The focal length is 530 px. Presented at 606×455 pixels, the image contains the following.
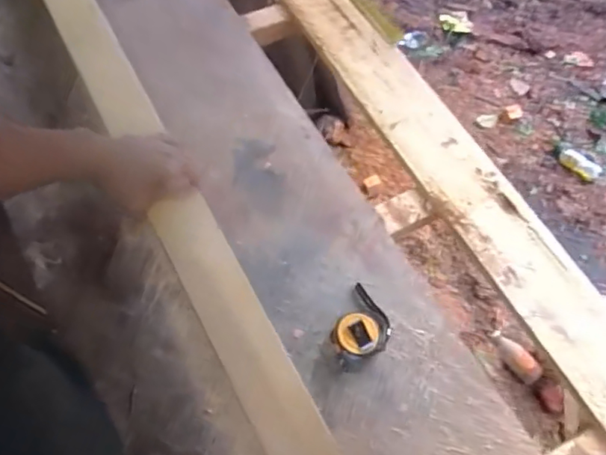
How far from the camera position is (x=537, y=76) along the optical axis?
2124 mm

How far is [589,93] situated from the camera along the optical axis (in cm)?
211.5

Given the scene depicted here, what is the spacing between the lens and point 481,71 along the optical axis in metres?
2.08

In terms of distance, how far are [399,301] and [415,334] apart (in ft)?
0.16

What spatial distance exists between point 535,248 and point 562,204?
1165 mm

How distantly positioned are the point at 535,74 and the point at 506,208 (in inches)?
58.29

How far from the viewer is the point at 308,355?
680 millimetres

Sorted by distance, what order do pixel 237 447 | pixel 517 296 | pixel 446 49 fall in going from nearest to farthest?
1. pixel 237 447
2. pixel 517 296
3. pixel 446 49

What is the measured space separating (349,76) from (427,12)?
4.668 ft

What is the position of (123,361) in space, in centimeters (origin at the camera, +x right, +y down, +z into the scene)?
(-22.1, 16.4, 64.8)

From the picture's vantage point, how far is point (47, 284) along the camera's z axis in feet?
2.22

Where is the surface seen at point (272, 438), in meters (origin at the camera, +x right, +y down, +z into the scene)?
(-0.033, 0.224, 0.566)

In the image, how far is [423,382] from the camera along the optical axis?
692 mm

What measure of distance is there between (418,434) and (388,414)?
0.139 feet

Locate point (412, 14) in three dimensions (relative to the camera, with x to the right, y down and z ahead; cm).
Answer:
(43.7, -84.9, 214.7)

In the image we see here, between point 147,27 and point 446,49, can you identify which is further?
point 446,49

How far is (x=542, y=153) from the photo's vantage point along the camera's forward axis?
196.3cm

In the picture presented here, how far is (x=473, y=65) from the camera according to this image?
82.57 inches

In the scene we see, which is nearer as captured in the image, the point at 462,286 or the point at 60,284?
the point at 60,284

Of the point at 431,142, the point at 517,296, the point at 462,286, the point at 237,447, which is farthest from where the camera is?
the point at 462,286

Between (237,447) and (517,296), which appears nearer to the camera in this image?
(237,447)

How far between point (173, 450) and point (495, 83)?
1.87 m

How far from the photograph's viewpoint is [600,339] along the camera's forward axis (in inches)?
31.62
